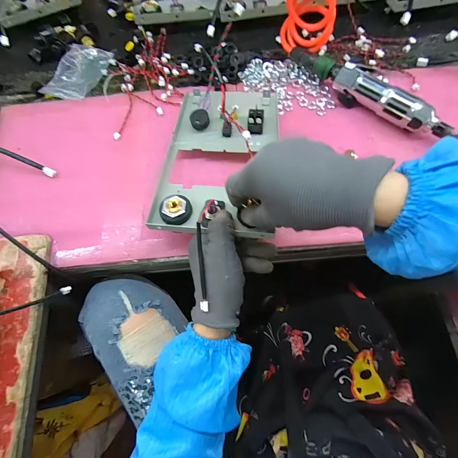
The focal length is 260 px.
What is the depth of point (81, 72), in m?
0.427
